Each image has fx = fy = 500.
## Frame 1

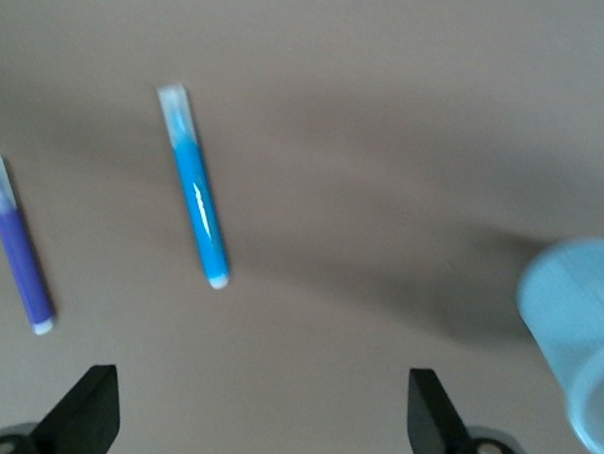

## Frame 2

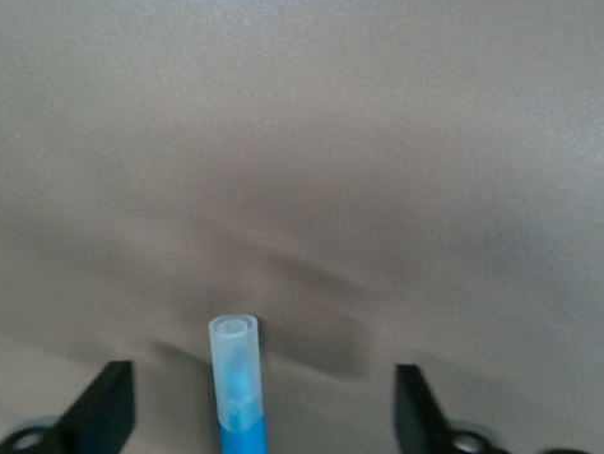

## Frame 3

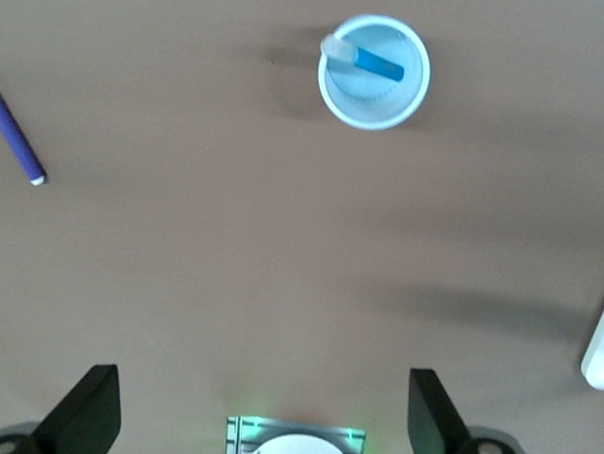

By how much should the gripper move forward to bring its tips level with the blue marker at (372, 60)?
28.0 centimeters
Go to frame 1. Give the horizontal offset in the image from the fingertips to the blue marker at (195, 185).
5.3 centimeters to the left
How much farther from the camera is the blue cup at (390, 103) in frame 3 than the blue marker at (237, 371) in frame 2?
28.9 centimeters
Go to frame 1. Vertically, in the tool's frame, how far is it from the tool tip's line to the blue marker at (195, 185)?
5.2 centimeters up
